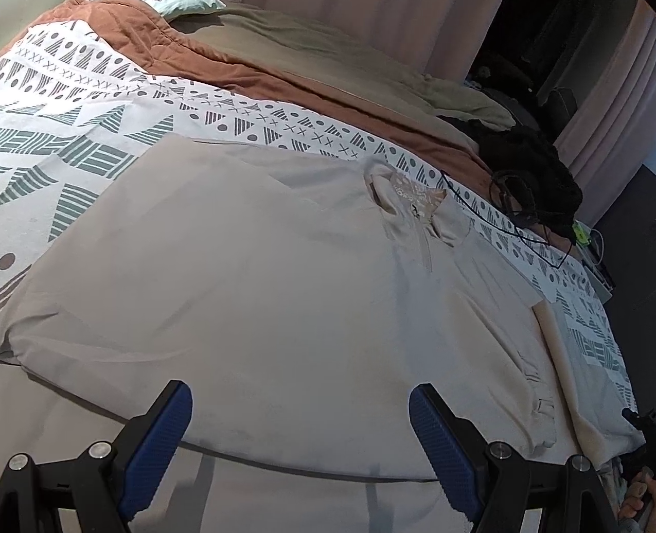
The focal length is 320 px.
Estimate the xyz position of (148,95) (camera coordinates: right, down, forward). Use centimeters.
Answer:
(-24.3, -25.2, 35.0)

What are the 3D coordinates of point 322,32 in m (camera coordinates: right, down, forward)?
(0.005, -0.835, 0.901)

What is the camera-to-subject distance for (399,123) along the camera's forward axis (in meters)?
0.641

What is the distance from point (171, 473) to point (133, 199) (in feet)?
0.671

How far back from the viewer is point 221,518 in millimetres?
105

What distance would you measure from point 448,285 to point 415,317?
0.081 metres

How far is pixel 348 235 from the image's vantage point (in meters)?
0.302

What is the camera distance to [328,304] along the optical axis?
23.1cm

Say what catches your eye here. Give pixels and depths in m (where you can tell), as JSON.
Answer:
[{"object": "short sleeve", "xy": [542, 394], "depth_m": 0.258}, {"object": "patterned bedspread", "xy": [41, 122]}, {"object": "large beige shirt", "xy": [247, 281], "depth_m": 0.213}]

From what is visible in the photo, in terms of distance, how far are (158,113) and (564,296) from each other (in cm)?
75.3

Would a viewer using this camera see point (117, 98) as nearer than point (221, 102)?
Yes

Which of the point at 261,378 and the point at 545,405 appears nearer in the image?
the point at 261,378

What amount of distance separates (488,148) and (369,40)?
28.01 inches

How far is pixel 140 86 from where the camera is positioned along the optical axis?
1.238 ft

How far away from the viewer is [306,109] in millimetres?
506

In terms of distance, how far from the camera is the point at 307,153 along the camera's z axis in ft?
1.272

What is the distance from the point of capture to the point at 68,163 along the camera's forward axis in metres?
0.222

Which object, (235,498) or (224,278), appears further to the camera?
(224,278)
